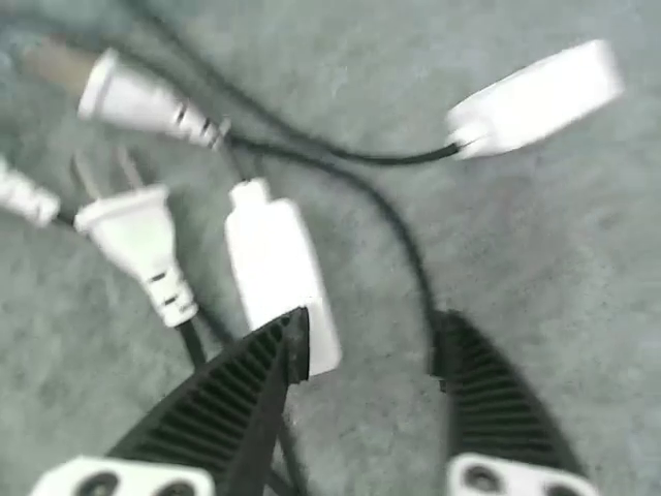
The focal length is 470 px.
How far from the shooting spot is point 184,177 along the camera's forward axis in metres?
0.152

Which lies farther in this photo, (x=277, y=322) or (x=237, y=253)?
(x=237, y=253)

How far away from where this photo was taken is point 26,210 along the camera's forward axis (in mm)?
131

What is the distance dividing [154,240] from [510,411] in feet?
0.345

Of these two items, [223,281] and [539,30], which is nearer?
[223,281]

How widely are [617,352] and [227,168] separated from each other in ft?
0.599

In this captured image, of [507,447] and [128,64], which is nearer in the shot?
[507,447]

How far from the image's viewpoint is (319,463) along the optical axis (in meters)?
0.168

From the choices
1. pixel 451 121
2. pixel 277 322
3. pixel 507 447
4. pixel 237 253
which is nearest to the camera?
pixel 507 447

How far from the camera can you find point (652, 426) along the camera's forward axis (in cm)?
21.3

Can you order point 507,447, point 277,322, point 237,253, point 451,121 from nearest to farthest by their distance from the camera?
1. point 507,447
2. point 277,322
3. point 237,253
4. point 451,121

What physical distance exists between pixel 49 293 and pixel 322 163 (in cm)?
9.5

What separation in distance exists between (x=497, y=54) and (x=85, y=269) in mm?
165

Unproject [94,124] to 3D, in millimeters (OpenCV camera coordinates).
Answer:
(-72, -37, 146)

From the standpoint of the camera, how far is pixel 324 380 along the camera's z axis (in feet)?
0.550

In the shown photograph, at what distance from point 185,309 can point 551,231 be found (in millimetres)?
147

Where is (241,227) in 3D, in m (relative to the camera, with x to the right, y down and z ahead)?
(-0.026, -0.005, 0.142)

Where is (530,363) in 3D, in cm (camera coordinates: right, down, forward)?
(8.3, 4.9, 19.3)

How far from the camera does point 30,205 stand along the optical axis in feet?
0.426

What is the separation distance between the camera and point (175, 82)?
0.493 feet

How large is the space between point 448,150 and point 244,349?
0.345 ft

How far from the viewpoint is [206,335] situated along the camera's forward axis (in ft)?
0.503

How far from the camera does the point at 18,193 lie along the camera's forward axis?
128mm
